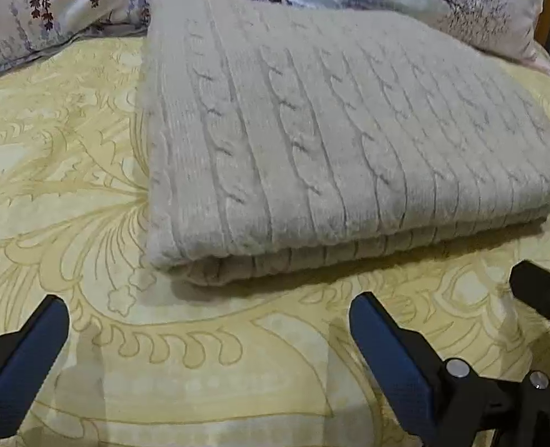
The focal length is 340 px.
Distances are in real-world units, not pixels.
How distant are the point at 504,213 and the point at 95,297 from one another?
18.1 centimetres

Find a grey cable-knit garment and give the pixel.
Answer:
(345,141)

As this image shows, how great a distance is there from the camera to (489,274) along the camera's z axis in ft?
0.465

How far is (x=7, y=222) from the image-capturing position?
128mm

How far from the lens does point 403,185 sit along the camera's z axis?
11.9 cm

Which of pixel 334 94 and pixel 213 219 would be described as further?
pixel 334 94

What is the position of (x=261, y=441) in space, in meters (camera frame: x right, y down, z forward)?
(-0.001, 0.070, 0.094)

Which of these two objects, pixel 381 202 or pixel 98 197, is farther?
pixel 98 197

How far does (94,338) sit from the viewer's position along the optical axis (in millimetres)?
106

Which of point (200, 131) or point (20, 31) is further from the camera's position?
point (20, 31)

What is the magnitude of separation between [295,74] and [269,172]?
5.2 cm

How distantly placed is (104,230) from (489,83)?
23.9cm

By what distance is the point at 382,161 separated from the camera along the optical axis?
0.121 metres

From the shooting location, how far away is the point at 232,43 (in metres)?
0.141

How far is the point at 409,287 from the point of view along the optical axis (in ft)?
0.449

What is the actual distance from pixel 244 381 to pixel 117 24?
0.314m

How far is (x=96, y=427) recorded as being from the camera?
0.088 metres

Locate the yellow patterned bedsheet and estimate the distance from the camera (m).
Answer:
[0, 196], 0.137 m

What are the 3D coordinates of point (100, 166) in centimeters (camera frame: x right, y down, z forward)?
(-8.9, -2.9, 15.7)
